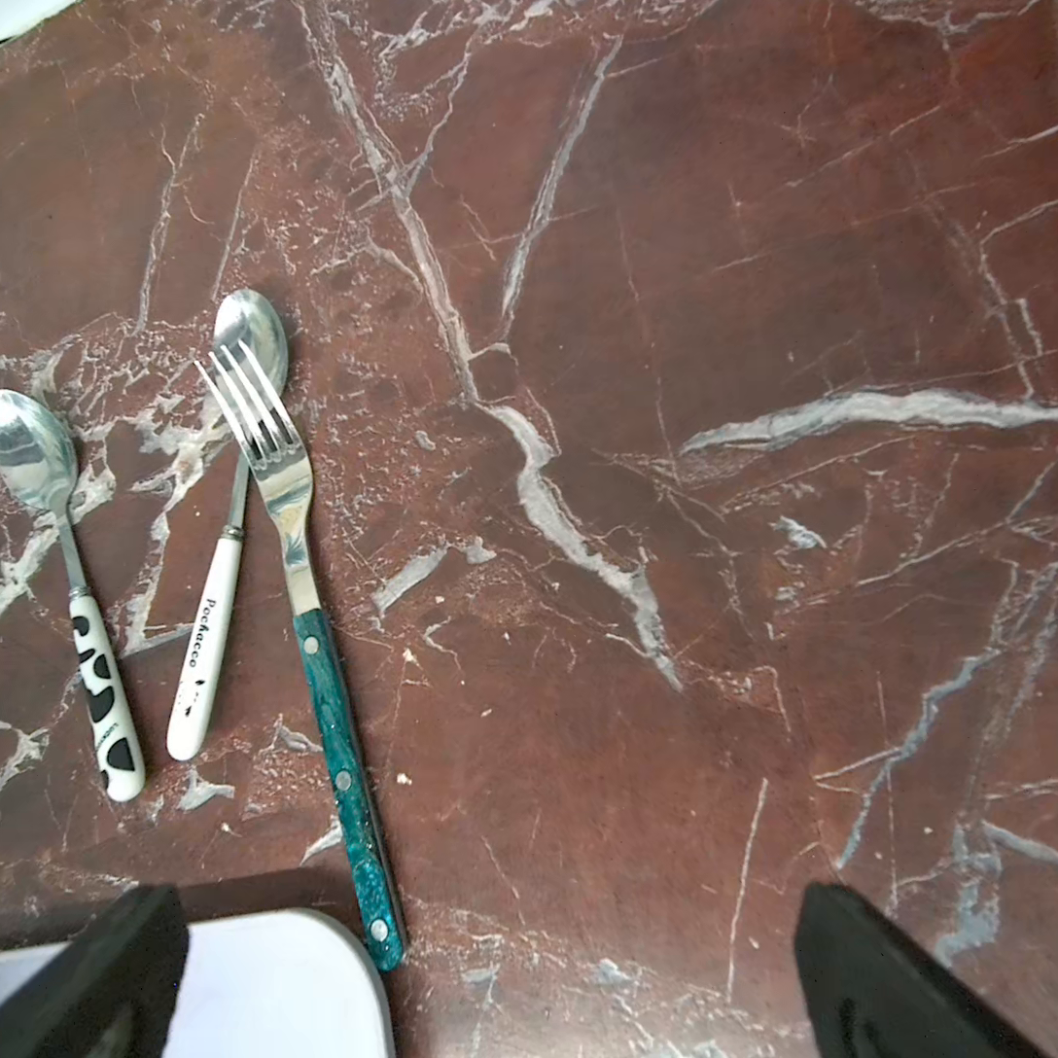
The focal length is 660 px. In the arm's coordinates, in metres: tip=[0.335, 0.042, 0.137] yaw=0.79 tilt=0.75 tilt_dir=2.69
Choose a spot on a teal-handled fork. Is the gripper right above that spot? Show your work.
Teal-handled fork: at (257, 414)
Spot straight below the gripper: (599, 808)
Gap right in the image ≈ -0.132 m
Gap up in the image ≈ 0.136 m
Image right, in the arm's axes = (cos(yaw), sin(yaw)) = (cos(0.79), sin(0.79)) = (0.704, 0.710)
Image up, in the arm's axes = (-sin(yaw), cos(yaw)) = (-0.710, 0.704)
Move = gap right · image right + gap up · image up = -0.132 · (0.704, 0.710) + 0.136 · (-0.710, 0.704) = (-0.189, 0.002) m
Goal = tip + move = (0.335, 0.042) + (-0.189, 0.002) = (0.146, 0.044) m
Distance to move = √((-0.189)² + 0.002²) = 0.189 m
Lined up (within 0.02 m)? 0.189 ≥ 0.02, so no
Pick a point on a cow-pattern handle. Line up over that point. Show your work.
Cow-pattern handle: at (114, 730)
Spot straight below the gripper: (599, 808)
Gap right in the image ≈ -0.186 m
Gap up in the image ≈ 0.019 m
Image right, in the arm's axes = (cos(yaw), sin(yaw)) = (cos(0.79), sin(0.79)) = (0.704, 0.710)
Image up, in the arm's axes = (-sin(yaw), cos(yaw)) = (-0.710, 0.704)
Move = gap right · image right + gap up · image up = -0.186 · (0.704, 0.710) + 0.019 · (-0.710, 0.704) = (-0.144, -0.119) m
Goal = tip + move = (0.335, 0.042) + (-0.144, -0.119) = (0.191, -0.077) m
Distance to move = √((-0.144)² + (-0.119)²) = 0.187 m
Lined up to begin with (within 0.02 m)? 0.187 ≥ 0.02, so no
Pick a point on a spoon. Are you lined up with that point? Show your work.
Spoon: at (29, 442)
Spot straight below the gripper: (599, 808)
Gap right in the image ≈ -0.241 m
Gap up in the image ≈ 0.132 m
Image right, in the arm's axes = (cos(yaw), sin(yaw)) = (cos(0.79), sin(0.79)) = (0.704, 0.710)
Image up, in the arm's axes = (-sin(yaw), cos(yaw)) = (-0.710, 0.704)
Move = gap right · image right + gap up · image up = -0.241 · (0.704, 0.710) + 0.132 · (-0.710, 0.704) = (-0.263, -0.078) m
Goal = tip + move = (0.335, 0.042) + (-0.263, -0.078) = (0.072, -0.036) m
Distance to move = √((-0.263)² + (-0.078)²) = 0.274 m
Lined up (within 0.02 m)? 0.274 ≥ 0.02, so no
